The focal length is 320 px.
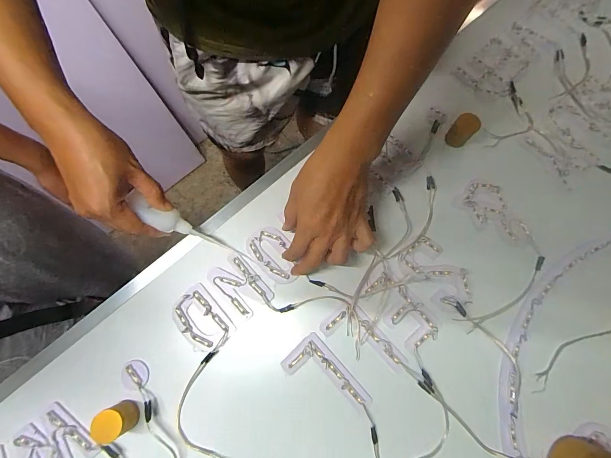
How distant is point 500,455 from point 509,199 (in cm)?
32.4

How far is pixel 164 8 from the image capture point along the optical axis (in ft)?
1.364

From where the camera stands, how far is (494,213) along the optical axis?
0.459 metres

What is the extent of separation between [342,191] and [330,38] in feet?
0.831

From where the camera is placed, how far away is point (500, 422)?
1.302 ft

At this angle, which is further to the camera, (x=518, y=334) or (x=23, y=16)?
(x=518, y=334)

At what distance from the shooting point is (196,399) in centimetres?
40.7

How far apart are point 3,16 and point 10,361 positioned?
0.396 metres

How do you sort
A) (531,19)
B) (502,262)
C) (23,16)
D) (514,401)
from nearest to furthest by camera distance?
1. (23,16)
2. (514,401)
3. (502,262)
4. (531,19)

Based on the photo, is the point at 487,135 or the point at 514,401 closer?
the point at 514,401

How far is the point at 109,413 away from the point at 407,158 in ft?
1.618

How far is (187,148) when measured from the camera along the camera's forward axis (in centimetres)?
117.6

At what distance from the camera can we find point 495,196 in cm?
46.1

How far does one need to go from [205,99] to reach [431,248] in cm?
43.0

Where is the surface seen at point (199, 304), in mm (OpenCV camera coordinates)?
(-139, 98, 423)

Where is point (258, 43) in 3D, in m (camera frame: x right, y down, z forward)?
(-0.061, -0.244, 0.428)

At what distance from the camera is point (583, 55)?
20.96 inches

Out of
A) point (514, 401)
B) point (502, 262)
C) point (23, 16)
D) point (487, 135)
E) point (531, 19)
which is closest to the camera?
point (23, 16)

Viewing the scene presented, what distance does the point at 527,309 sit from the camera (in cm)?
42.7

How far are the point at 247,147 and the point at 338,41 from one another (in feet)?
0.956

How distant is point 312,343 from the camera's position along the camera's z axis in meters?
0.414

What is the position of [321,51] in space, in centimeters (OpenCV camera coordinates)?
(2.4, -26.0, 47.5)
